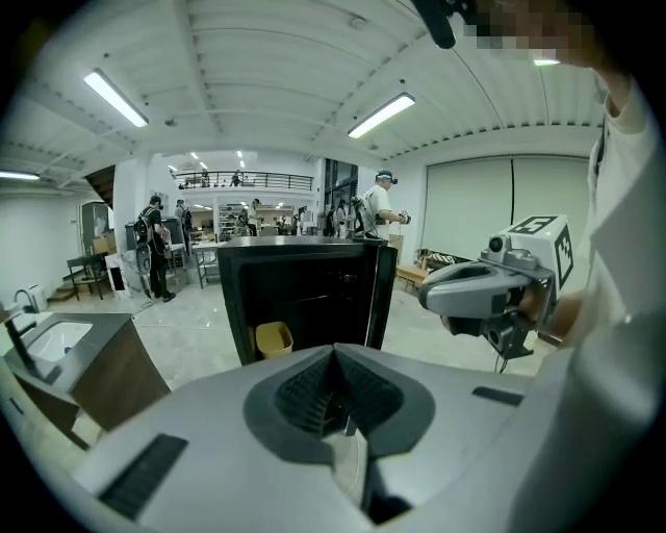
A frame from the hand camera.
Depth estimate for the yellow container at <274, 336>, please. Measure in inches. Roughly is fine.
Roughly 19 in.
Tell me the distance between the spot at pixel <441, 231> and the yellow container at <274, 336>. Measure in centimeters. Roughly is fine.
Roughly 341 cm.
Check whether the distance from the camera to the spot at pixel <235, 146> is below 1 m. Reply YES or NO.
NO.
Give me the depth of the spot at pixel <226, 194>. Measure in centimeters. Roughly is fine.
Roughly 493 cm.
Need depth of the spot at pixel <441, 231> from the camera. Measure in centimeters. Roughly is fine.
Roughly 274 cm.
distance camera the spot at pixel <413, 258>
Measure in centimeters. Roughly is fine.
Roughly 325 cm.
